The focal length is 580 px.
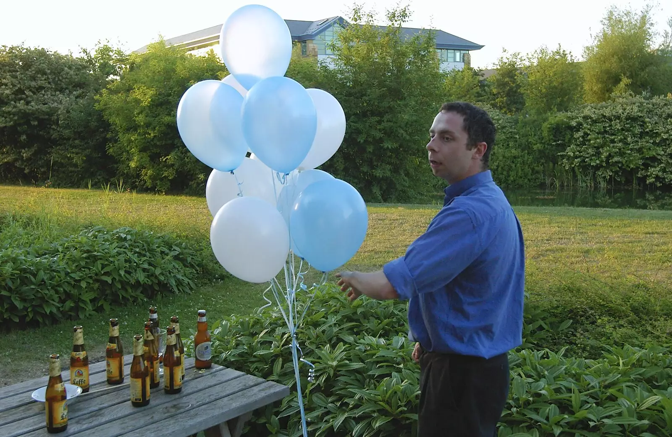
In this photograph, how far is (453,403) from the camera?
200cm

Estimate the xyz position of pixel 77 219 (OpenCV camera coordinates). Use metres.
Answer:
(-3.54, 0.02, 7.90)

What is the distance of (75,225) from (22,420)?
18.2 ft

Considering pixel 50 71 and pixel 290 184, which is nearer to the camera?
pixel 290 184

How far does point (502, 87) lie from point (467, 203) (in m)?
29.2

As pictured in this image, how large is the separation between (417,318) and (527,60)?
2776 cm

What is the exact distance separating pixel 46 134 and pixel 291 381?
745 inches

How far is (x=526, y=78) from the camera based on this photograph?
26578 mm

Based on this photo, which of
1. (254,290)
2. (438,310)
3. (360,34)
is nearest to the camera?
(438,310)

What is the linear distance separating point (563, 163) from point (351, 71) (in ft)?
30.9

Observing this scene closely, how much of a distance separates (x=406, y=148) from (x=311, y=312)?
11967 mm

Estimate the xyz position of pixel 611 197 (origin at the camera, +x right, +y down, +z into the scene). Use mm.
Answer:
(8249, -628, 17250)

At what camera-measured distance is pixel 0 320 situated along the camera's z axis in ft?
17.1

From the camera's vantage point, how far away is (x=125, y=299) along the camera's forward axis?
6.05 metres

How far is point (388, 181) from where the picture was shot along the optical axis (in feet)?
52.1

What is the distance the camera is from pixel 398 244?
8594mm

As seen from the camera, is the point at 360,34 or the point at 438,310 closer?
the point at 438,310

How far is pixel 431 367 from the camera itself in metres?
2.06

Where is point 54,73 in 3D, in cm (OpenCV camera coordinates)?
(-1005, -519, 2058)

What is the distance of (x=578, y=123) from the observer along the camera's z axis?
20.4m

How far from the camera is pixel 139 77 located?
52.4 feet

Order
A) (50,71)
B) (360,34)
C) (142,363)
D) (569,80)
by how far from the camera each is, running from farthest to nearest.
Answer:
(569,80)
(50,71)
(360,34)
(142,363)

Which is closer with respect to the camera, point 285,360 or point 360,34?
point 285,360
